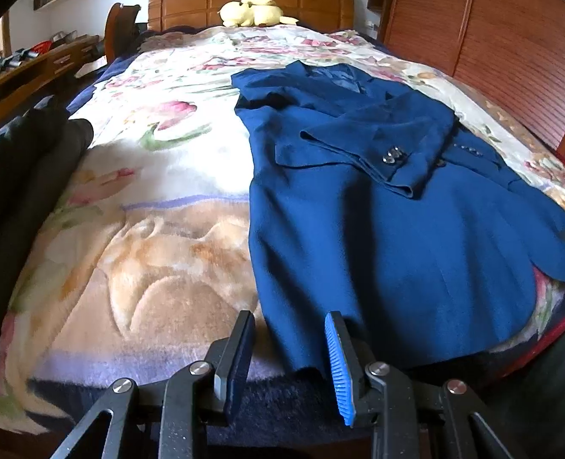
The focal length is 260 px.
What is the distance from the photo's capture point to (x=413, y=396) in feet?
0.18

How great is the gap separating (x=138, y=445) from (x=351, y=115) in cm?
36.8

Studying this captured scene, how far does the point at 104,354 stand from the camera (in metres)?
0.10

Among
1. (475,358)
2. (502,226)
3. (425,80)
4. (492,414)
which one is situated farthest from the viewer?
(425,80)

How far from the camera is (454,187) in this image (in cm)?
23.9

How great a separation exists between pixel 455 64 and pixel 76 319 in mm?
1447

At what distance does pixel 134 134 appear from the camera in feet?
1.05

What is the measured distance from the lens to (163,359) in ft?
0.33

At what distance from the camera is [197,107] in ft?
1.23

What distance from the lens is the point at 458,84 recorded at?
0.65 meters

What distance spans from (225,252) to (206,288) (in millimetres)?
36

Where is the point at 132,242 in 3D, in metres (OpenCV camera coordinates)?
(-0.100, 0.006, 0.155)

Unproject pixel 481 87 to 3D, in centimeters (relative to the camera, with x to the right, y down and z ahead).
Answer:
(82.6, -63.6, 75.8)

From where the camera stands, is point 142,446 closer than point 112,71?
Yes

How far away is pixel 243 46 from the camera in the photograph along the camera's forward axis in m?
0.93

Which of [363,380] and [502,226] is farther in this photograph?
[502,226]

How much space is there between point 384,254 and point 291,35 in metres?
1.47

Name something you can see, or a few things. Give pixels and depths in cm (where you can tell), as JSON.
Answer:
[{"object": "long navy blue coat", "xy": [382, 242], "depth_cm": 17.2}, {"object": "wooden slatted wall", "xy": [488, 46]}, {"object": "desk", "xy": [7, 84]}, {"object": "floral fleece blanket", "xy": [148, 225], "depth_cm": 17.7}, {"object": "yellow plush toy", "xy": [250, 12]}]
